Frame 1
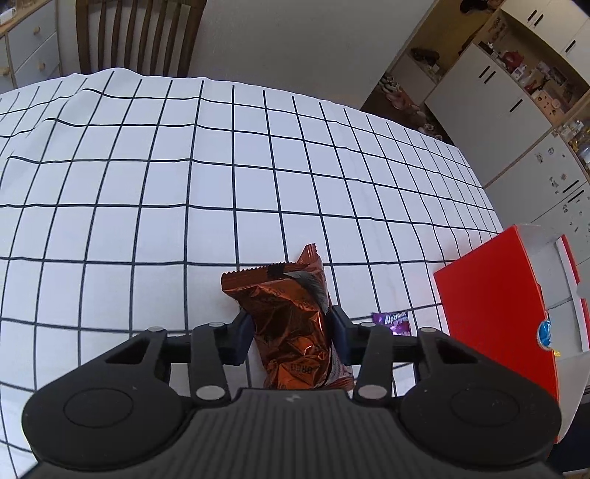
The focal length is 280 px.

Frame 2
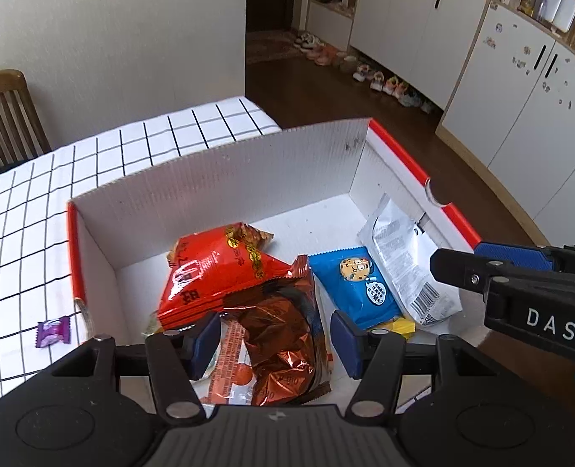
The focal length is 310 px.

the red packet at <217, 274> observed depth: 208 mm
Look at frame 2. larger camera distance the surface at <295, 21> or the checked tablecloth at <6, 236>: the surface at <295, 21>
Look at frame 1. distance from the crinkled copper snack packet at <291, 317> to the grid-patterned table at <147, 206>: 133 mm
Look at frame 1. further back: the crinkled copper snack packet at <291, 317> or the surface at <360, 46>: the surface at <360, 46>
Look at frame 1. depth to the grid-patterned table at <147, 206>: 181 mm
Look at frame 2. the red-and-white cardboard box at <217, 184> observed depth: 253 mm
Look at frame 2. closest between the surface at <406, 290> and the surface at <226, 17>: the surface at <406, 290>
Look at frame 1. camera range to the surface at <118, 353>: 72 mm
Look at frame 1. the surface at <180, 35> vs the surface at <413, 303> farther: the surface at <180, 35>
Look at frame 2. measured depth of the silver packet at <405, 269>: 241 mm
